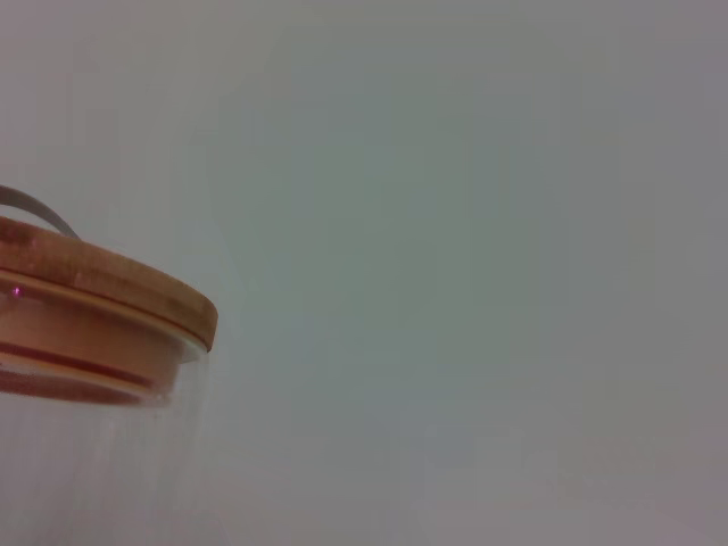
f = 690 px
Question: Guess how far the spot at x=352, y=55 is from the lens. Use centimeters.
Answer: Around 36.1 cm

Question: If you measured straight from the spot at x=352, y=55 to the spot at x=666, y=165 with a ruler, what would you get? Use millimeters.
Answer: Around 166 mm

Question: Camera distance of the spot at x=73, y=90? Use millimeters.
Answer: Around 361 mm

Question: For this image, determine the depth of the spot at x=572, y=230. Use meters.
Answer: Around 0.326 m

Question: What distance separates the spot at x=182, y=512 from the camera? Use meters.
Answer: Around 0.307 m

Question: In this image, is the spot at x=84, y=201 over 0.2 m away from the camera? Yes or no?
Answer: Yes

